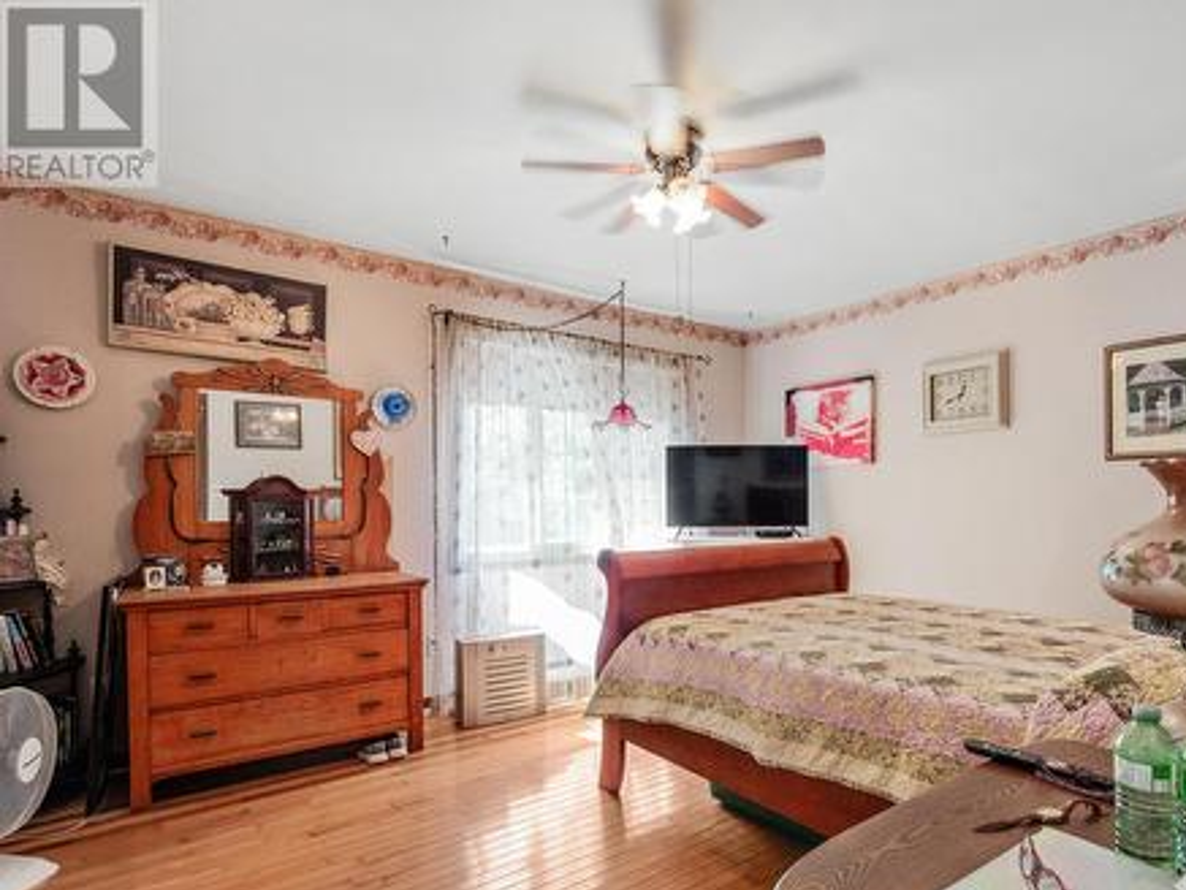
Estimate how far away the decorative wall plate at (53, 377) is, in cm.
278.9
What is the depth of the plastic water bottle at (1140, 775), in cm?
78.9
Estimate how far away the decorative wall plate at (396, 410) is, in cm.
360.9
